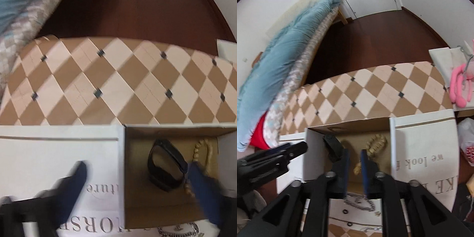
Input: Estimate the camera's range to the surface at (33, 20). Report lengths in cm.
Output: 32.9 cm
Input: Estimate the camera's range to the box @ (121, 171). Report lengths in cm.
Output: 15.5 cm
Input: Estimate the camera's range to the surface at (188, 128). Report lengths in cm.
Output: 17.4 cm
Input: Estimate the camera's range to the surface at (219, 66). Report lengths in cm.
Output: 27.4 cm
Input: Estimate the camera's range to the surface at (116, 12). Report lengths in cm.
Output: 90.5 cm
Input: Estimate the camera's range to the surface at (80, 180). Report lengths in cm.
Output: 10.1 cm
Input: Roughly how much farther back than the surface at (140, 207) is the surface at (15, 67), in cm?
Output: 6.2 cm
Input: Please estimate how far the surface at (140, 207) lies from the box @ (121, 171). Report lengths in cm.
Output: 10.1 cm
